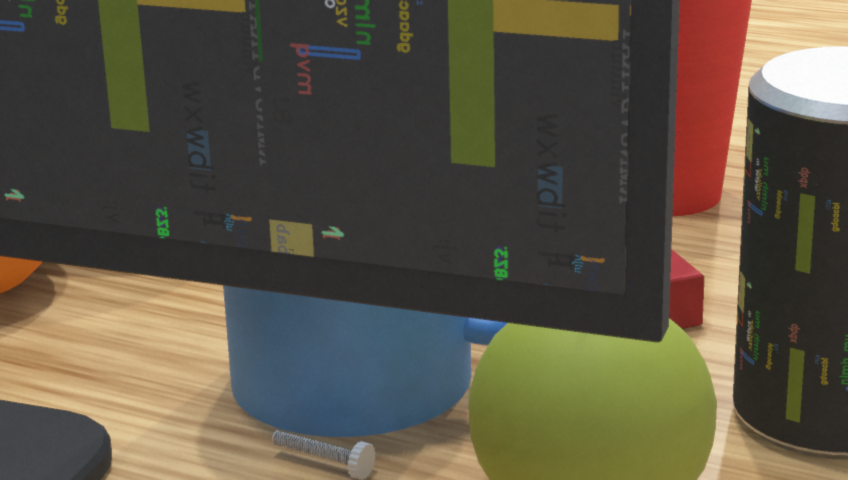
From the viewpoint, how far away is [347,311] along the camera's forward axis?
1.868 ft

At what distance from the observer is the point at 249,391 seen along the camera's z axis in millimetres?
600

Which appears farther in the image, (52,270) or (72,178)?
(52,270)

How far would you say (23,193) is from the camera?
17.72 inches

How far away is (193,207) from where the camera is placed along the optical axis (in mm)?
434

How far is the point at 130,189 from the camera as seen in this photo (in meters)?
0.438

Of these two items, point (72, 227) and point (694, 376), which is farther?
point (694, 376)

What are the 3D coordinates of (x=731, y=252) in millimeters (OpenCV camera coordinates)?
(127, 5, 719)

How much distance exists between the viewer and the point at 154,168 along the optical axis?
433 millimetres

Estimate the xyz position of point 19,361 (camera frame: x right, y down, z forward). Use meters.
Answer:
(-0.150, 0.045, 0.646)

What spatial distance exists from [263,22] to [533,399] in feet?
0.491

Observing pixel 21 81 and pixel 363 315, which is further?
pixel 363 315

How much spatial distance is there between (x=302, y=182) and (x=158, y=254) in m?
0.048

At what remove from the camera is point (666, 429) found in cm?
49.7

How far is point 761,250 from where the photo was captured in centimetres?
55.2

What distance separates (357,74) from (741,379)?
0.229m

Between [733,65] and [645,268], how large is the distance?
0.354 meters

